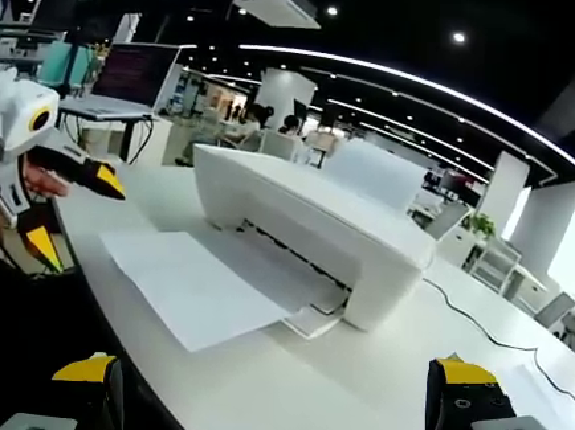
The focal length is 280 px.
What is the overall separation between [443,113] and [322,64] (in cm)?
244.4

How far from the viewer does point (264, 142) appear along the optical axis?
10.724 feet

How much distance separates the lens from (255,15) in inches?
122.28

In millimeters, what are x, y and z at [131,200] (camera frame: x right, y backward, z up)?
(-320, -512, 35)

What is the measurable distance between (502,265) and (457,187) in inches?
111.70

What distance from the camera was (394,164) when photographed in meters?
0.619

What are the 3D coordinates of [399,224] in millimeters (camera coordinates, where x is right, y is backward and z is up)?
(187, -439, -13)

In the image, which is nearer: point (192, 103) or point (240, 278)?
point (240, 278)

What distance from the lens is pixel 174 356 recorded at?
0.224 m

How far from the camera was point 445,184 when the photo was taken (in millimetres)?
4930

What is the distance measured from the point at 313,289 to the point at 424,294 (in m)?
0.363

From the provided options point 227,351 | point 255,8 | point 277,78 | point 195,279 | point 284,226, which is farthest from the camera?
point 277,78

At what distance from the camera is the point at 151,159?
83.83 inches

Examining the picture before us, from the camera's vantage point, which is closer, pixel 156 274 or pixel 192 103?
pixel 156 274

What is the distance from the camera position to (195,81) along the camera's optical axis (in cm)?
458.7

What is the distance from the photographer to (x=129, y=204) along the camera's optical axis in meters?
0.490

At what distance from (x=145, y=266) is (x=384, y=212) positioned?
0.415 metres

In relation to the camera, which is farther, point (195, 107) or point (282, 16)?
point (195, 107)

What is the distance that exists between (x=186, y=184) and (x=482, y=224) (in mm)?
3716

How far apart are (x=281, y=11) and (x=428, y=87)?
280.7 centimetres

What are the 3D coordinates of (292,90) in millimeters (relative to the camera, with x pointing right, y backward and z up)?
(104, -4623, 2225)

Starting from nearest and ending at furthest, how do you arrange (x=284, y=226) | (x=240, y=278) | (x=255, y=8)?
(x=240, y=278)
(x=284, y=226)
(x=255, y=8)

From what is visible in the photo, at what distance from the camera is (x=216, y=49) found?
4731 millimetres
